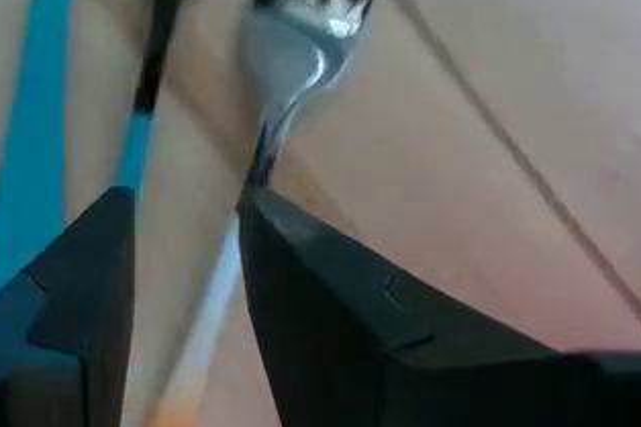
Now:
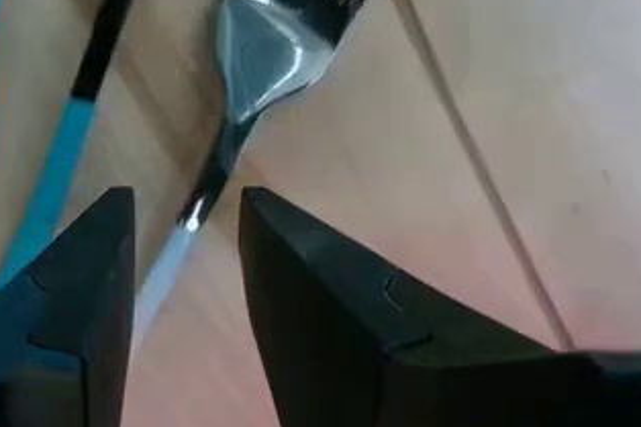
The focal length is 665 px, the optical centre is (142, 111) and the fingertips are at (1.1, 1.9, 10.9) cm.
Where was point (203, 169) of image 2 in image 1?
[251, 167]
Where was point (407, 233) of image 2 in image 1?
[452, 212]
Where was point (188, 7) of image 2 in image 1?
[222, 30]
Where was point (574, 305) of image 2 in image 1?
[637, 270]
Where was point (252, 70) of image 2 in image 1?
[280, 76]
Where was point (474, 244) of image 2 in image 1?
[518, 216]
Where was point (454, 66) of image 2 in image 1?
[463, 54]
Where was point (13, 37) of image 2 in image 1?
[83, 71]
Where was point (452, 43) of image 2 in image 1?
[458, 37]
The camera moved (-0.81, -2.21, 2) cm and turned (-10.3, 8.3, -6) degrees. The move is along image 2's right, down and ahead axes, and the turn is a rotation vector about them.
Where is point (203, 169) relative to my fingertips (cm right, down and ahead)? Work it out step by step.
Same point in image 1: (251, 167)
Lens distortion: small
With the camera's turn undone = (251, 167) rotated by (10.3, -8.3, 6) degrees = (154, 53)
Shift in y = 53 - 169 = -116 px
Pixels from centre = 53 - 111 = -58 px
Depth = (focal length × move down - pixels from centre × move ahead) / shift = (665 × (-2.21) - (-58) × 2) / (-116) = (-1469.65 - (-116)) / (-116) = -1353.65 / (-116) = 11.7 cm
Right of the camera = (x - centre x) × depth / focal length = (203 - 142) × 11.7 / 665 = 1.1 cm
Down from the camera = (y - centre y) × depth / focal length = (169 - 111) × 11.7 / 665 = 1.0 cm
Offset = (right, down, depth) - fingertips = (1.1, 1.0, 11.7) - (1.1, 1.9, 10.9) = (0.0, -0.9, 0.8) cm
Between the fingers? maybe
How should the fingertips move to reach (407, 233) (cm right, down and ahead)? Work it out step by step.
Same point in image 1: (452, 212)
Lens distortion: small
With the camera's turn undone = (452, 212) rotated by (10.3, -8.3, 6) degrees = (333, 114)
Shift in y = 114 - 233 = -119 px
Pixels from centre = 114 - 111 = 3 px
Depth = (focal length × move down - pixels from centre × move ahead) / shift = (665 × (-2.21) - 3 × 2) / (-119) = (-1469.65 - 6) / (-119) = -1475.65 / (-119) = 12.4 cm
Right of the camera = (x - centre x) × depth / focal length = (407 - 142) × 12.4 / 665 = 4.9 cm
Down from the camera = (y - centre y) × depth / focal length = (233 - 111) × 12.4 / 665 = 2.3 cm
Offset = (right, down, depth) - fingertips = (4.9, 2.3, 12.4) - (1.1, 1.9, 10.9) = (3.8, 0.4, 1.5) cm
Between the fingers? maybe
